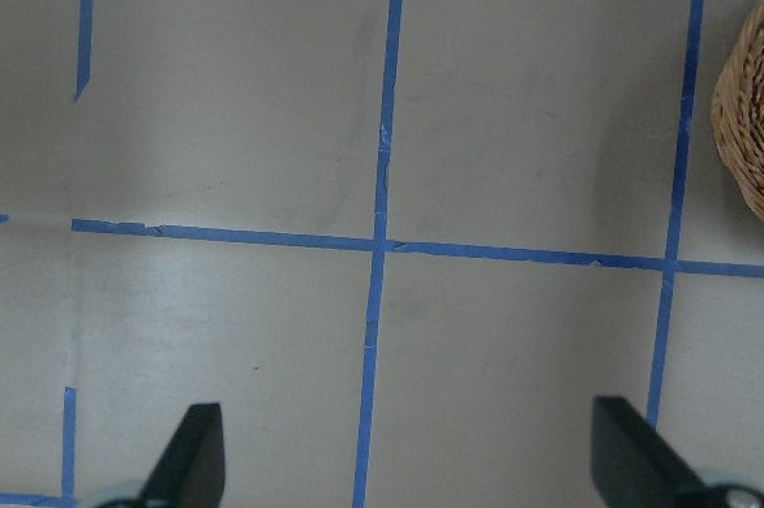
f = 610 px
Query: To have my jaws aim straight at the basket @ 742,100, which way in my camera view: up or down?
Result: That's a move up.
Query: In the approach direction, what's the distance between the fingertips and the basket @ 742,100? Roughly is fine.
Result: Something like 26 centimeters.
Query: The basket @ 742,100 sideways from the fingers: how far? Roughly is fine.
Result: Roughly 25 centimeters to the right for the basket @ 742,100.
